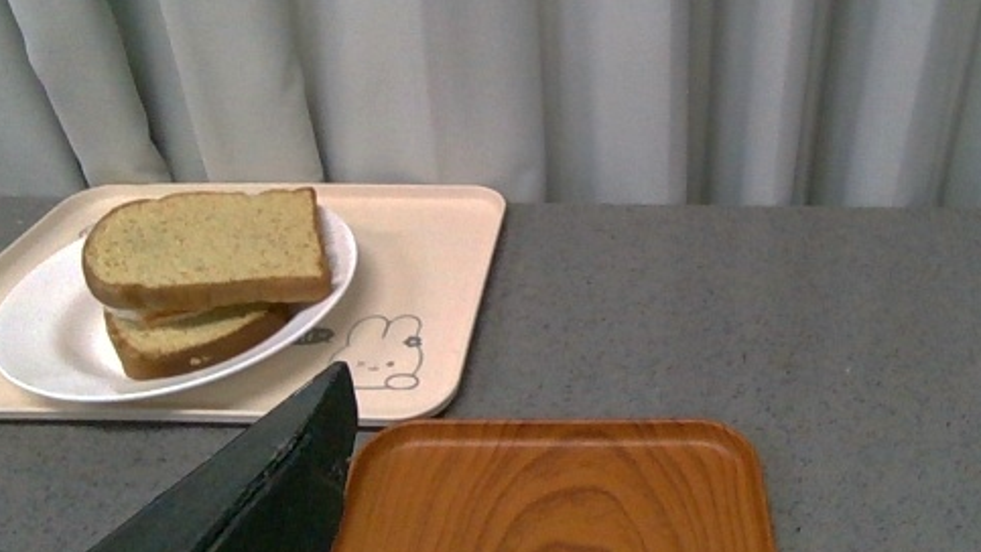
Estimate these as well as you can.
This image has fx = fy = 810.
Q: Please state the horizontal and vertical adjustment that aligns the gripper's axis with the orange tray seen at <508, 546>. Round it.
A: Left: 6 cm / down: 28 cm.
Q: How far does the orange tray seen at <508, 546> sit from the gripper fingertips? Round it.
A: Roughly 34 cm.
